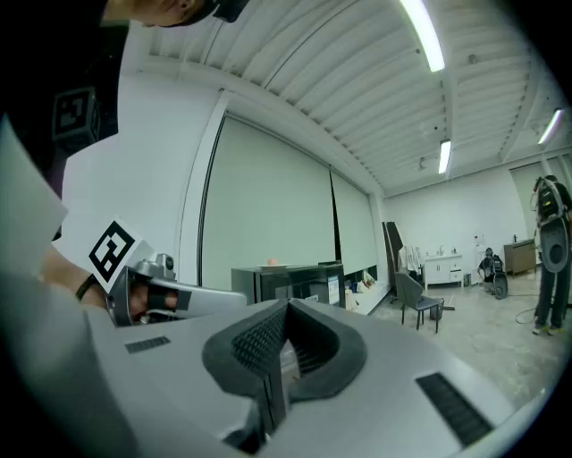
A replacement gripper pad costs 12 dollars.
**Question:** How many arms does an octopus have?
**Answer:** An octopus has eight arms.

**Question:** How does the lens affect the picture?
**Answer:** The wide-angle lens bends straight lines and leaves dark, curved corners.

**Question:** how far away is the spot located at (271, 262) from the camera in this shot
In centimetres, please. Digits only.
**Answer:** 53

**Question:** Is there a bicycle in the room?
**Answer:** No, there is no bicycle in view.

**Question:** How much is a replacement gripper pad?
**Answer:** A replacement gripper pad costs 12 dollars.

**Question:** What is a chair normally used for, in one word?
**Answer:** Sitting

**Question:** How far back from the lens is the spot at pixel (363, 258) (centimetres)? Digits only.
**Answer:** 242

